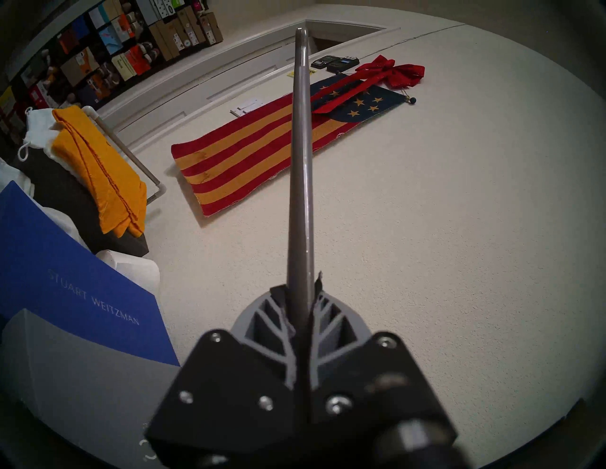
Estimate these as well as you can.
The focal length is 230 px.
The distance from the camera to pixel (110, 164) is 368 millimetres.
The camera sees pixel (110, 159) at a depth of 370 millimetres.
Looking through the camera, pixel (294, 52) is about 1721 millimetres away.
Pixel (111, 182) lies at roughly 357 millimetres from the camera.
